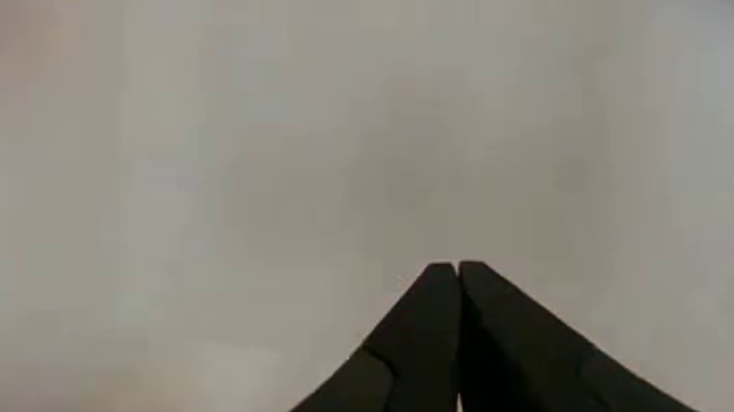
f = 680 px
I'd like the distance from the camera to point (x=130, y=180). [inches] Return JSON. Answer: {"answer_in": 7.8}
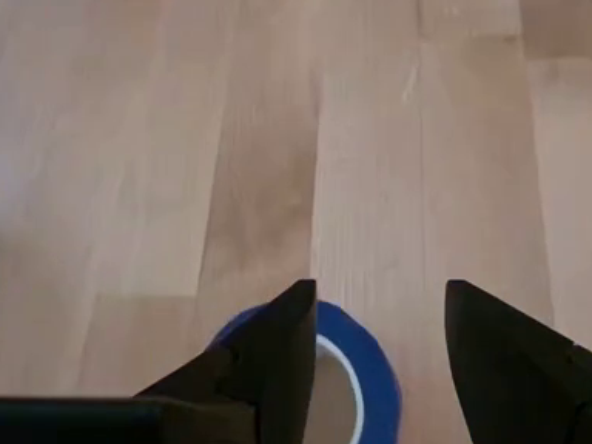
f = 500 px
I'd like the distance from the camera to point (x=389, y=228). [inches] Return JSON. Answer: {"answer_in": 7.9}
